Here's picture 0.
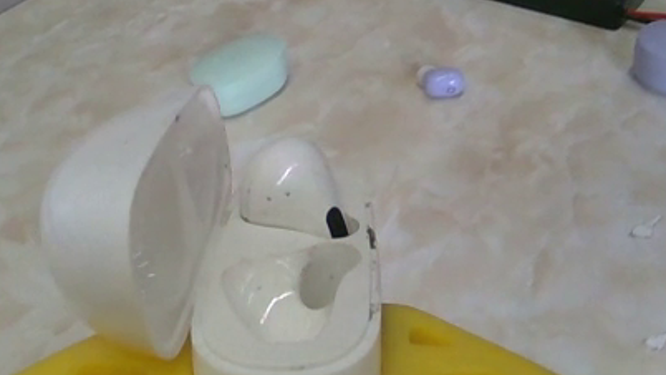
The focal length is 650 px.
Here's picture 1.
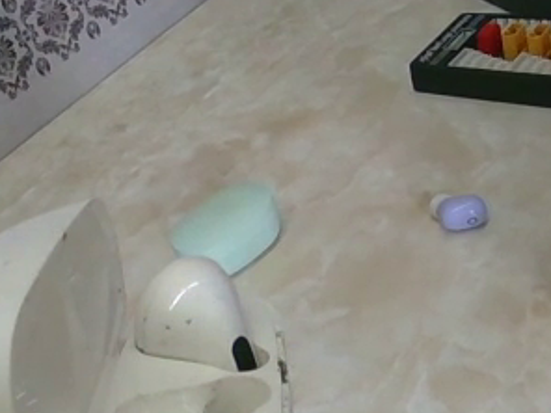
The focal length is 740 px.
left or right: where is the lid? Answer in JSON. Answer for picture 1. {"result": "left"}
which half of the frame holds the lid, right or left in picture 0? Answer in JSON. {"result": "left"}
